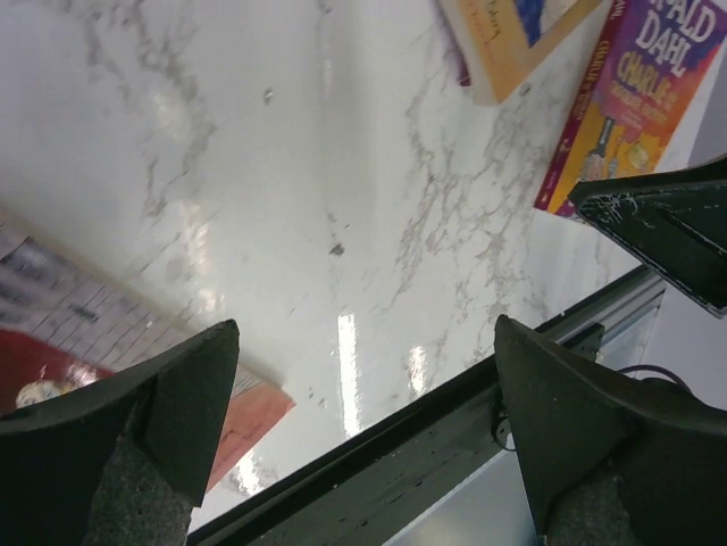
What depth does the camera see the spot at pixel <200, 130> at? Measure in inches. Roughly is fine. Answer: 7
Let me know the depth of the spot at pixel <653, 528>. Measure in inches. Roughly is fine. Answer: 3
The spot at pixel <685, 238> and the spot at pixel <56, 170>: which one is nearer to the camera? Answer: spot at pixel <56, 170>
